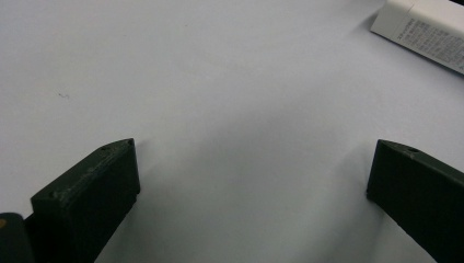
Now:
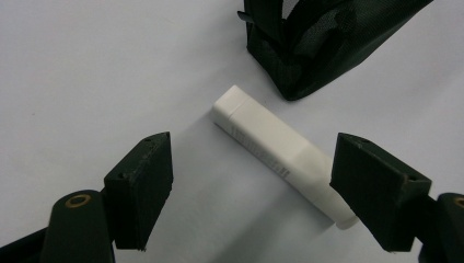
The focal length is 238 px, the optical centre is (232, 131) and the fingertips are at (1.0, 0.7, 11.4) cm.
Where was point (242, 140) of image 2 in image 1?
[415, 40]
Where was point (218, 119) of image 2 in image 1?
[385, 23]
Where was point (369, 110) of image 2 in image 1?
out of view
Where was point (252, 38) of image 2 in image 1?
out of view
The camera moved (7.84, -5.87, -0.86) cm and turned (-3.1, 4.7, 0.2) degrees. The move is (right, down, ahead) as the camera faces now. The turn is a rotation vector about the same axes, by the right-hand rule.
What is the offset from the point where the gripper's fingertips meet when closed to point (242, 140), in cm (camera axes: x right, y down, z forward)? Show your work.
Match in image 1: (415, 40)
Lens distortion: small
With the camera's turn undone = (415, 40) rotated by (3.1, -4.7, -0.2) degrees = (389, 30)
Disparity in x = 389 - 242 = 147 px
Pixels from centre = 389 - 232 = 157 px
Depth = (focal length * move right - pixels from centre * move ahead) / disparity = (238 * 7.84 - 157 * (-0.86)) / 147 = (1865.92 - (-135.02)) / 147 = 2000.94 / 147 = 13.6 cm
Right of the camera = (x - centre x) * depth / focal length = (242 - 232) * 13.6 / 238 = 0.6 cm
Down from the camera = (y - centre y) * depth / focal length = (140 - 131) * 13.6 / 238 = 0.5 cm
From the fingertips = (right, down, depth) - fingertips = (0.6, 0.5, 13.6) - (1.0, 0.7, 11.4) = (-0.4, -0.2, 2.2) cm
Would closing now pinch that exact spot? no
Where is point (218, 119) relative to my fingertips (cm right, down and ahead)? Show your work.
Match in image 1: (385, 23)
Lens distortion: small
With the camera's turn undone = (385, 23) rotated by (3.1, -4.7, -0.2) degrees = (362, 12)
Disparity in x = 362 - 218 = 144 px
Pixels from centre = 362 - 232 = 130 px
Depth = (focal length * move right - pixels from centre * move ahead) / disparity = (238 * 7.84 - 130 * (-0.86)) / 144 = (1865.92 - (-111.8)) / 144 = 1977.72 / 144 = 13.7 cm
Right of the camera = (x - centre x) * depth / focal length = (218 - 232) * 13.7 / 238 = -0.8 cm
Down from the camera = (y - centre y) * depth / focal length = (119 - 131) * 13.7 / 238 = -0.7 cm
From the fingertips = (right, down, depth) - fingertips = (-0.8, -0.7, 13.7) - (1.0, 0.7, 11.4) = (-1.8, -1.4, 2.3) cm
Would closing now pinch that exact spot? no
